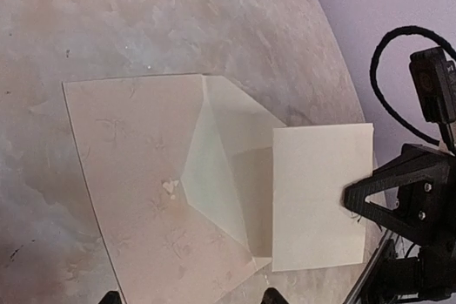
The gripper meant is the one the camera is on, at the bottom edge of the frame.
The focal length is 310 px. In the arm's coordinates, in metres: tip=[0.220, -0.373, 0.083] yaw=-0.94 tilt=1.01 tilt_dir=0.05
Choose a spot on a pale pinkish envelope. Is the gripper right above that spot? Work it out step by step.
Pale pinkish envelope: at (174, 148)
Spot straight below the gripper: (99, 284)
Gap right in the image ≈ 0.050 m
Gap up in the image ≈ 0.086 m
Image right, in the arm's axes = (cos(yaw), sin(yaw)) = (cos(-0.94), sin(-0.94)) = (0.590, -0.808)
Image up, in the arm's axes = (-sin(yaw), cos(yaw)) = (0.808, 0.590)
Move = gap right × image right + gap up × image up = 0.050 × (0.590, -0.808) + 0.086 × (0.808, 0.590) = (0.099, 0.010) m
Goal = tip + move = (0.220, -0.373) + (0.099, 0.010) = (0.319, -0.363) m
Length of the move = √(0.099² + 0.010²) = 0.100 m
Lined up (within 0.02 m)? 0.100 ≥ 0.02, so no
